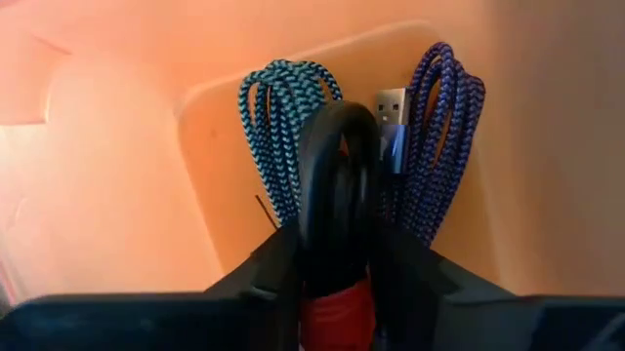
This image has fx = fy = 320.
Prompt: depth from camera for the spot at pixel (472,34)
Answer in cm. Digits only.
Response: 11.2

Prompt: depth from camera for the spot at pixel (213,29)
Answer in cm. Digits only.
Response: 11.6

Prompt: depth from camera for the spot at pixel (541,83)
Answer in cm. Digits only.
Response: 11.4

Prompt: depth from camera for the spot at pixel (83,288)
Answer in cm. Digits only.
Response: 13.3

